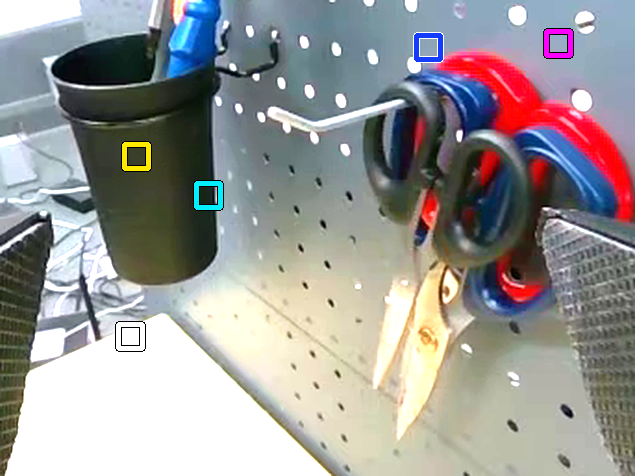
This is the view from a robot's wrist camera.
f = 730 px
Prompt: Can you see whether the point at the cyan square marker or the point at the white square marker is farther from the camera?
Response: point at the white square marker

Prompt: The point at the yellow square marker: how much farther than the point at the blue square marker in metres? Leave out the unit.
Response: 0.062

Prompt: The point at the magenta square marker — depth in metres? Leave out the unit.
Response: 0.218

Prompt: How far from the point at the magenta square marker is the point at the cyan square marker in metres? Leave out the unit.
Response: 0.192

